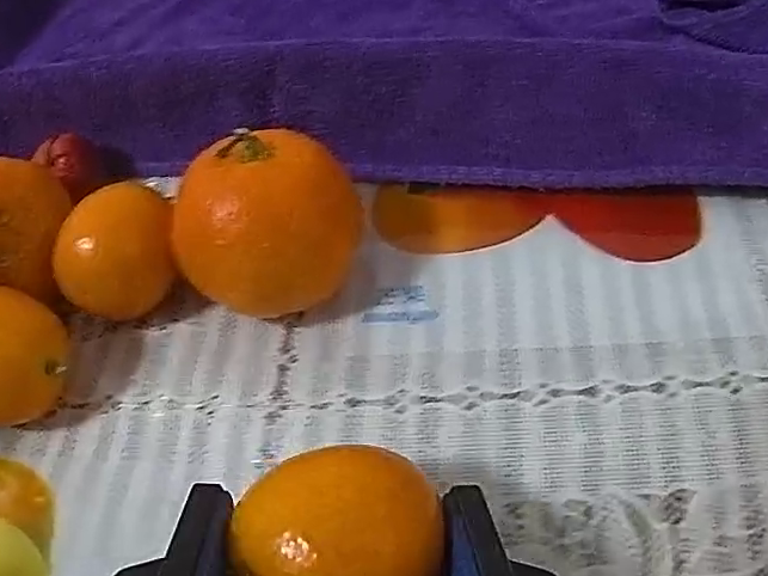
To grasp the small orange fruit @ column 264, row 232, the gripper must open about 1.6in.
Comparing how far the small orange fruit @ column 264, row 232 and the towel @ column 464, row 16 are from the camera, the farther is the towel.
